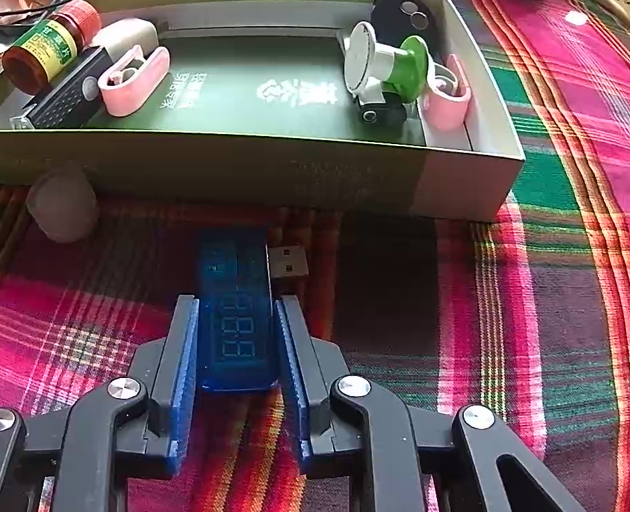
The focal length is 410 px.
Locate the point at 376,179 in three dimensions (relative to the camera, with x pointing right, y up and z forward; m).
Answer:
(0.021, 0.025, 0.139)

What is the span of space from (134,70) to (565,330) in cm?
23.0

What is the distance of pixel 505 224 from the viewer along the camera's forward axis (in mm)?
155

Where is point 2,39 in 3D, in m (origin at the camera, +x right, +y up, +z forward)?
(-0.251, 0.176, 0.230)

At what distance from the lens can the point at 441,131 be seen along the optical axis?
0.593 ft

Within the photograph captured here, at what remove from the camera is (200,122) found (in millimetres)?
179

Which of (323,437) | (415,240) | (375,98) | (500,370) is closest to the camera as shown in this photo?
(323,437)

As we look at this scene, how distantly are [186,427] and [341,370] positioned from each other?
36 mm

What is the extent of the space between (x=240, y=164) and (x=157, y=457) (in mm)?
99

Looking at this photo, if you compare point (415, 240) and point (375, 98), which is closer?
point (415, 240)

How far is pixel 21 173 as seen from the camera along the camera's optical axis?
0.148 meters

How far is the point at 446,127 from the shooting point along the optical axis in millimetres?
180

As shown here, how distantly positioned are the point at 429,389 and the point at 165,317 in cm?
8.8

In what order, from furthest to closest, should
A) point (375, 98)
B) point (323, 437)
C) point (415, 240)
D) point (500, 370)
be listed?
point (375, 98) > point (415, 240) > point (500, 370) > point (323, 437)

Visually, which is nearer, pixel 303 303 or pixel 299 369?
pixel 299 369

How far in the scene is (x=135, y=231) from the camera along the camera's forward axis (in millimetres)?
147

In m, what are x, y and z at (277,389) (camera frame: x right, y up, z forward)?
(-0.010, -0.041, 0.120)

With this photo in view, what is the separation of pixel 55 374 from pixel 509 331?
0.509ft

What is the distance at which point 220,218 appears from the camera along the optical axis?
152mm

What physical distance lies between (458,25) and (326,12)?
82 millimetres

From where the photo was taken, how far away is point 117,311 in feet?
0.426

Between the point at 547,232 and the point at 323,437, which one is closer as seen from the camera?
the point at 323,437

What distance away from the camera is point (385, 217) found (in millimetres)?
154
